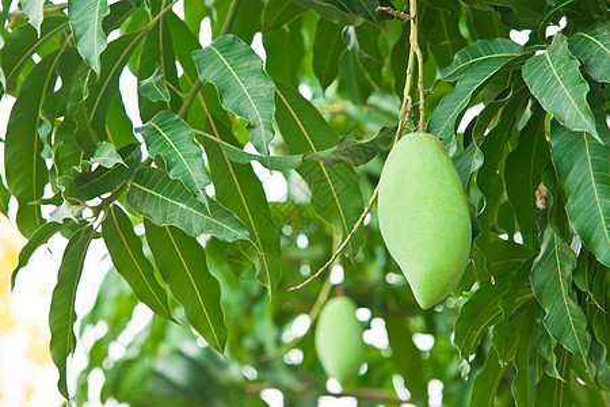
Measure the small green mango near x=424, y=216 for me, longest side. I need it in inches.
Answer: At its longest, the small green mango near x=424, y=216 measures roughly 4.7 in.
How much is the width of the small green mango near x=424, y=216? I need it in inches.
Answer: From the image, the width of the small green mango near x=424, y=216 is estimated at 2.4 in.
Which of these is closer to the viewer: the thin twig near x=343, y=243 or the green leaf near x=29, y=144?
Answer: Between the thin twig near x=343, y=243 and the green leaf near x=29, y=144, the one closer to the camera is the thin twig.
What's the depth to the small green mango near x=424, y=216? I need it in inches.
Answer: From the lens, the small green mango near x=424, y=216 is about 34.3 in away.
